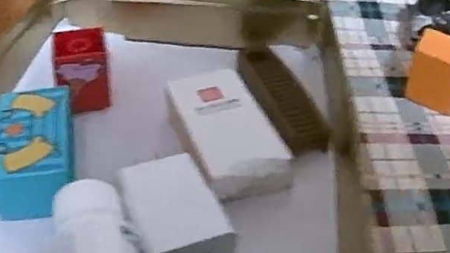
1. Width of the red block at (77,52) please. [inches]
1.2 in
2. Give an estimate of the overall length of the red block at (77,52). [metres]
0.049 m
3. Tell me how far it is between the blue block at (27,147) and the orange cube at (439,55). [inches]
9.7 in
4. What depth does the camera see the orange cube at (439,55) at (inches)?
9.8 in
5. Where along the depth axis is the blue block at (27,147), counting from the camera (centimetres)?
20.4 cm
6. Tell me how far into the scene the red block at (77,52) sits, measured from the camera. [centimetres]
24.8 cm
